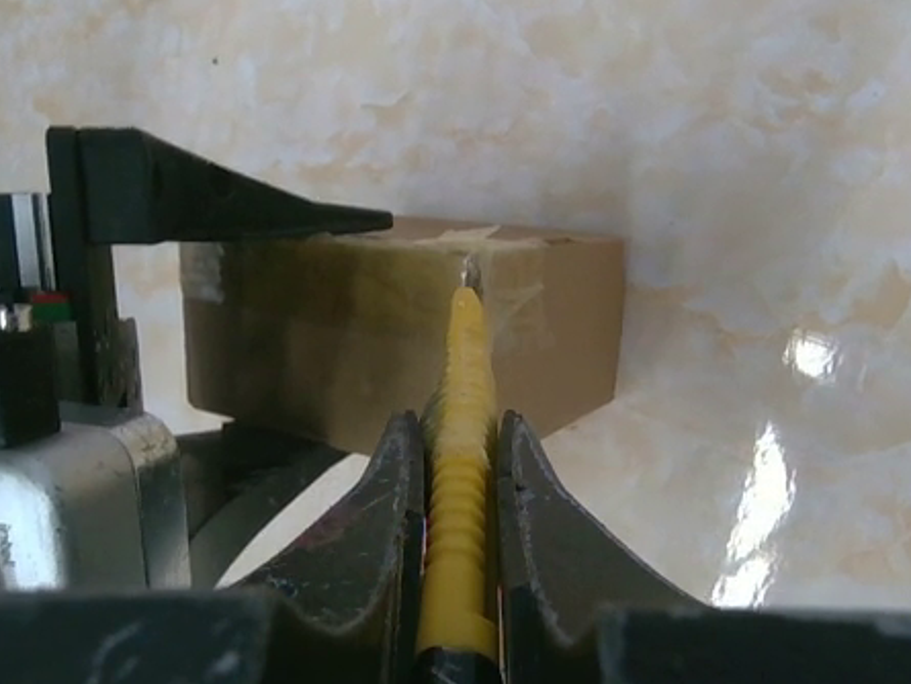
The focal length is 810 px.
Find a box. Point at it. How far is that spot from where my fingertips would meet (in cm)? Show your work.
Where the fingertips would meet: at (471, 435), depth ≈ 14.9 cm
Box: at (316, 338), depth ≈ 22.9 cm
Forward = object depth - fingertip depth = 22.9 - 14.9 = 8.0 cm
Right of the fingertips ≈ -4.6 cm
Down from the fingertips ≈ -1.7 cm
Total distance = √(forward² + right² + down²) = √(8.0² + (-4.6)² + (-1.7)²) = 9.4 cm
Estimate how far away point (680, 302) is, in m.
0.28
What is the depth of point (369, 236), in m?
0.23
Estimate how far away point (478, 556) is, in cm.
10.2
